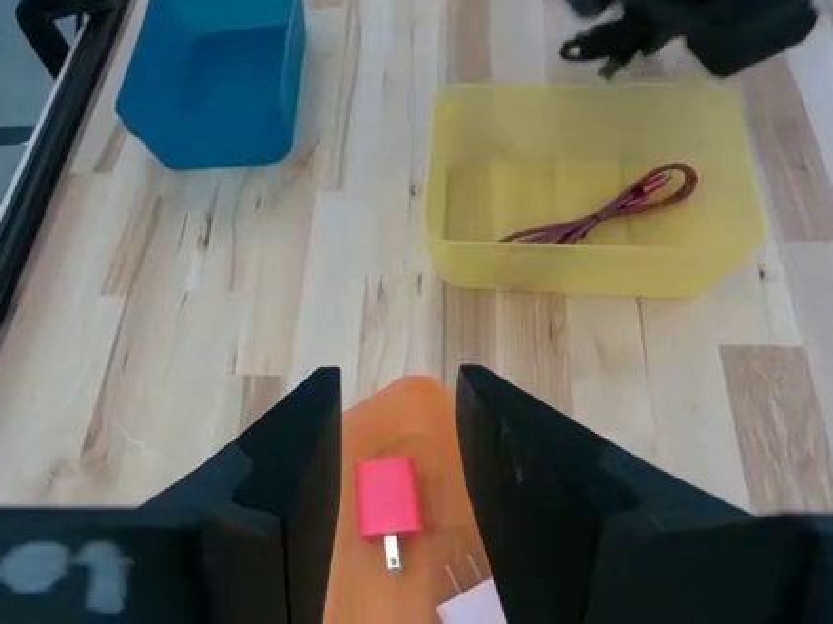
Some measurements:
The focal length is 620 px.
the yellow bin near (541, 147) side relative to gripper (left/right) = right
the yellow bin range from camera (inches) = 17.4
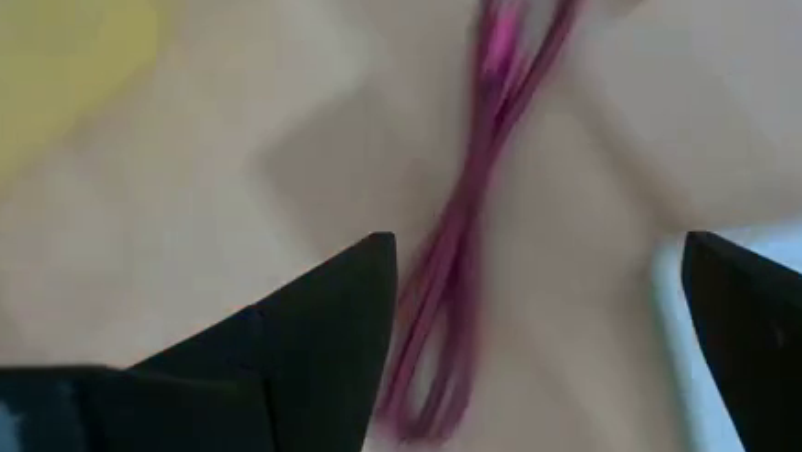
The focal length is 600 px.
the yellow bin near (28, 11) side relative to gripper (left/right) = left
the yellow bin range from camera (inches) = 7.6
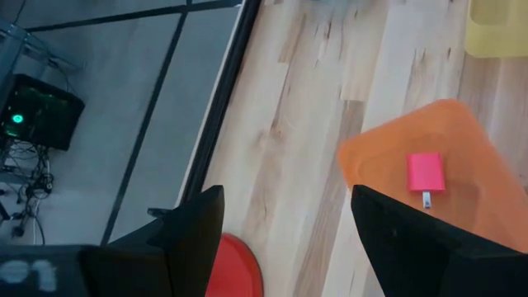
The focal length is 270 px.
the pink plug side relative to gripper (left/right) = right
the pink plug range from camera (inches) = 10.7
